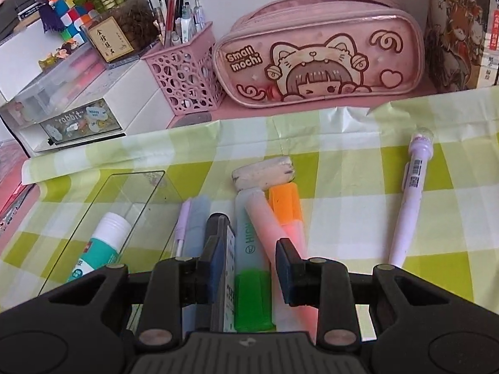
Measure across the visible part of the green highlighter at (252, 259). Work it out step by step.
Actual span ~ 2.2 cm
Opposite edges: (235, 261), (268, 259)
Apparent span = sqrt((268 - 235)**2 + (261 - 259)**2) = 33 px
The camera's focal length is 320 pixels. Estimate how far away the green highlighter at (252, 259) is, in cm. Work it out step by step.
Distance = focal length * actual span / apparent span = 320 * 2.2 / 33 = 21.3 cm
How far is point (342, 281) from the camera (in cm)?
8.1
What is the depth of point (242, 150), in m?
0.315
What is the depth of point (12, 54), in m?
0.298
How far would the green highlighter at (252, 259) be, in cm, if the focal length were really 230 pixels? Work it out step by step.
Distance = focal length * actual span / apparent span = 230 * 2.2 / 33 = 15.3 cm
